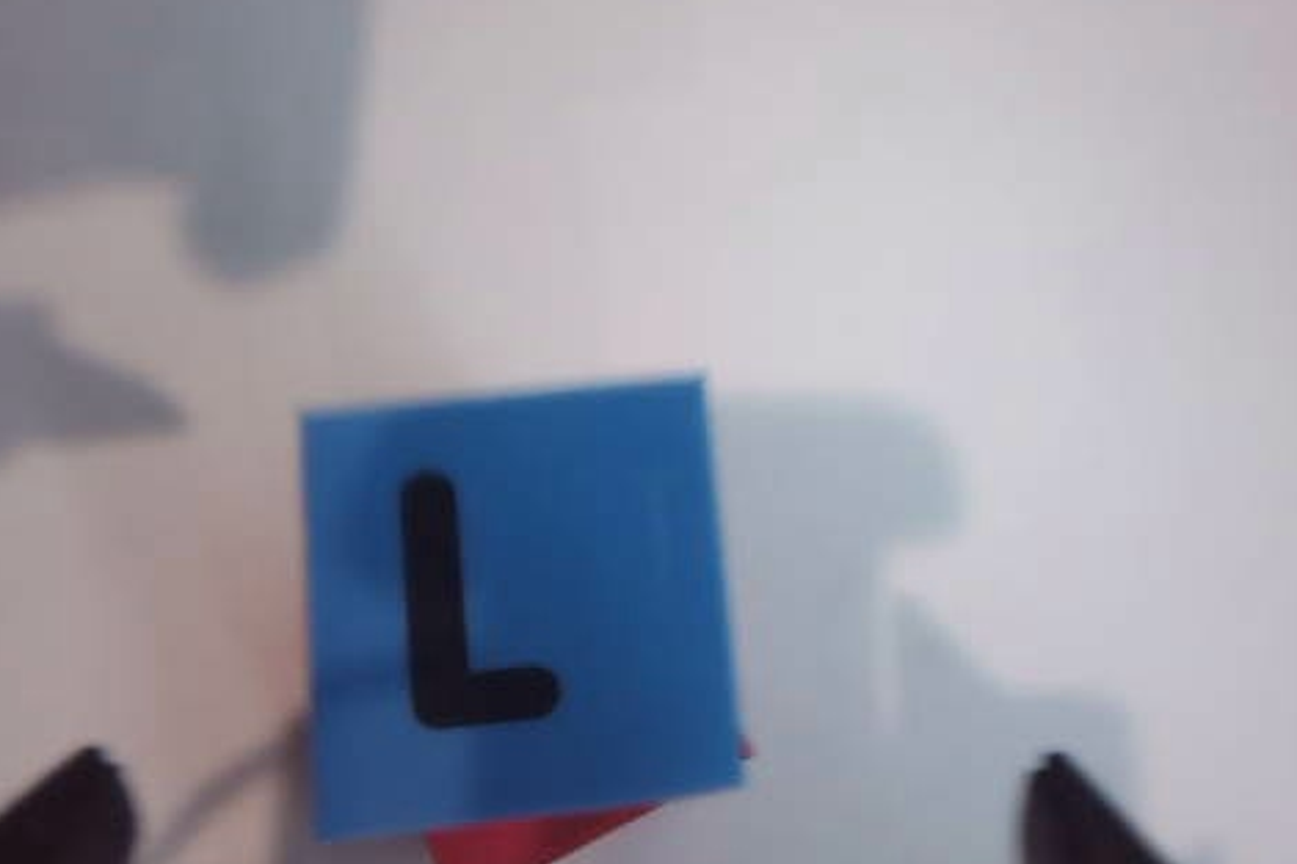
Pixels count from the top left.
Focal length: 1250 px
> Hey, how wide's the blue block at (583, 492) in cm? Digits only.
5
